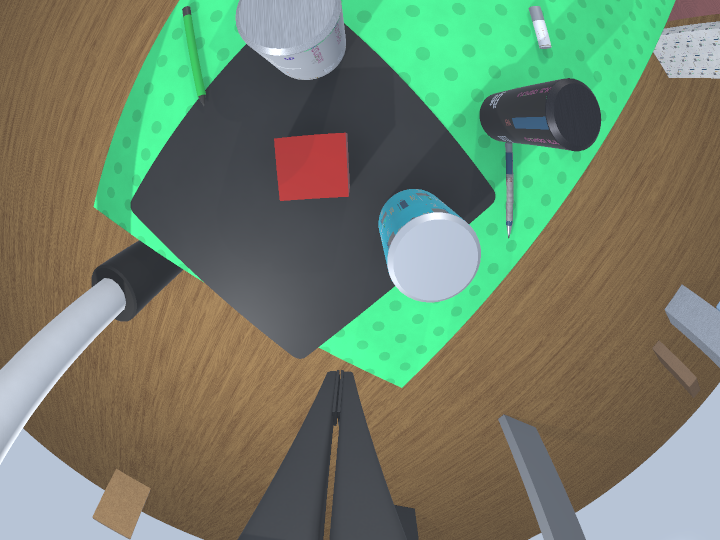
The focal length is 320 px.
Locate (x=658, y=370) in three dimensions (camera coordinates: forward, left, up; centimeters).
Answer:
(142.7, -209.7, -70.6)

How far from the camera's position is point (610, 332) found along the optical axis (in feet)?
4.088

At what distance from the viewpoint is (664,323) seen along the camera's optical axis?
125.2cm

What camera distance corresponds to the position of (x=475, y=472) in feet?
5.572

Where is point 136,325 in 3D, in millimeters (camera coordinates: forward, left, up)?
(1192, 1035, -257)

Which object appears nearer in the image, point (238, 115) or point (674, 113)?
point (238, 115)

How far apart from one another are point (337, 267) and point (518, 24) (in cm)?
34.7

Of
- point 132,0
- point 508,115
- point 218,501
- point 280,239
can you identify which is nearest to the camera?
point 508,115

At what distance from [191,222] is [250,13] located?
0.241 meters

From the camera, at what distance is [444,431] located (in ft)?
4.837

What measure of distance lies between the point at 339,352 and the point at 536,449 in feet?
5.123

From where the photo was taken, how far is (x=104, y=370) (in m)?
1.332

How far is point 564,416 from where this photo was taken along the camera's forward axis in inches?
59.17

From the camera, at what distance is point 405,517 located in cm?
179.3

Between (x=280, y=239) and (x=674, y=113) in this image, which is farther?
(x=674, y=113)

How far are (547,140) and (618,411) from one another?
8.080 feet

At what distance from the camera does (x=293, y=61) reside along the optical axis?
19.0cm

